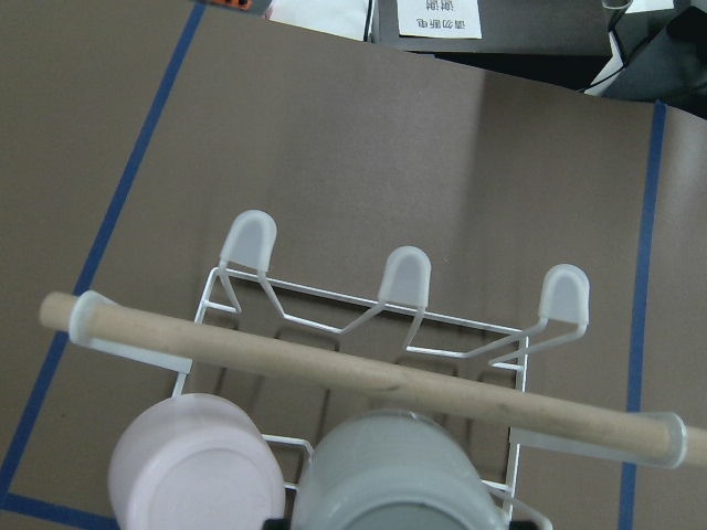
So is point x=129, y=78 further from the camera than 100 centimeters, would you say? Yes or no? no
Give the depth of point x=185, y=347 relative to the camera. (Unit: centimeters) 18.5 centimeters
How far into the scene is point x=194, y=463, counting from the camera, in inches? 7.4 inches
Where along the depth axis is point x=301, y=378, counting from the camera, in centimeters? 18.7 centimeters
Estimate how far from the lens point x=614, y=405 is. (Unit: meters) 0.361 meters
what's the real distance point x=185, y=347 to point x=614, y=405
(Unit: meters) 0.310 meters
